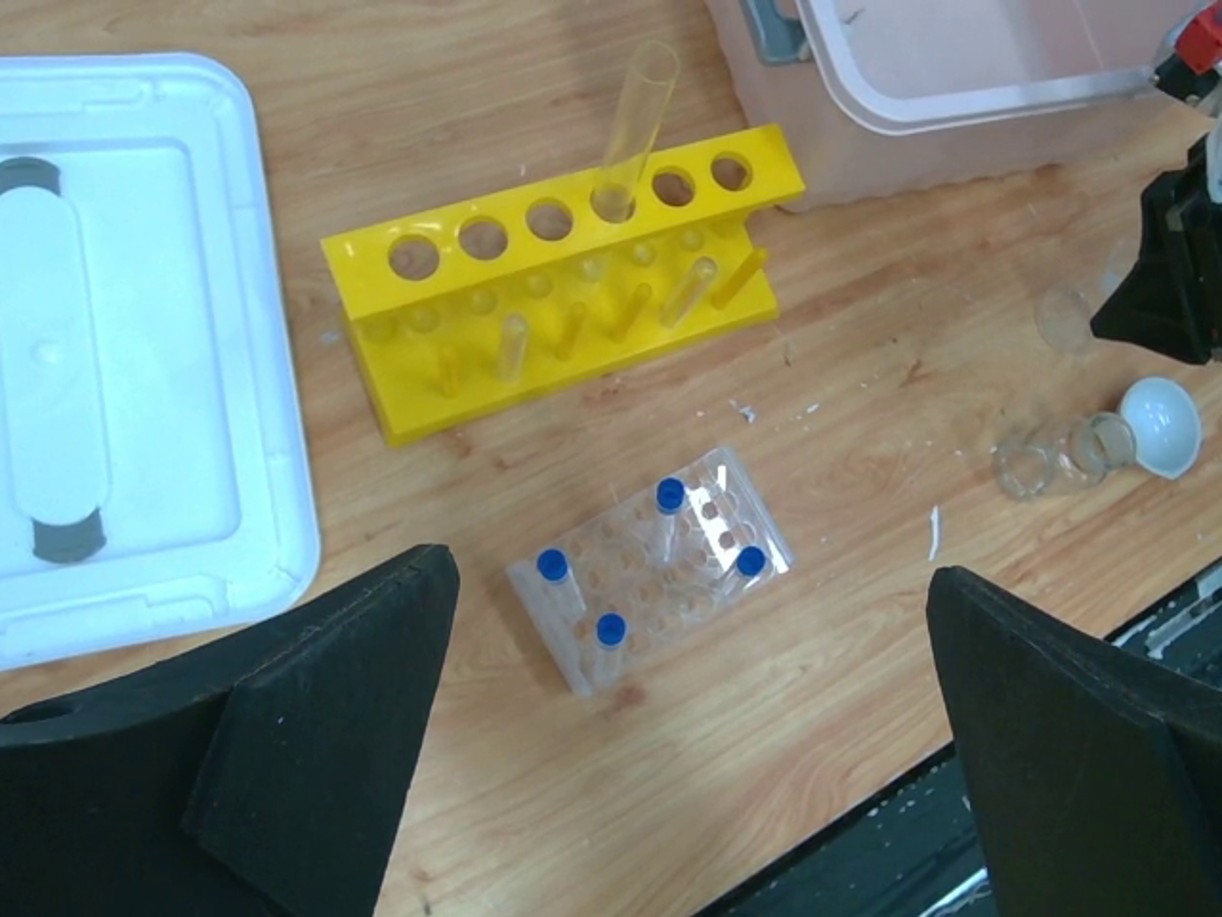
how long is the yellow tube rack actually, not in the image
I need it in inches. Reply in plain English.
close to 9.0 inches
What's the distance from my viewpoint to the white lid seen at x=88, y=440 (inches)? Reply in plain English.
Close to 15.4 inches.
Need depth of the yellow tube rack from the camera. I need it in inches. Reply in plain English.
Roughly 14.4 inches from the viewpoint.
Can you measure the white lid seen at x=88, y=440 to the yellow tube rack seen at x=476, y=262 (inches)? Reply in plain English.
approx 8.3 inches
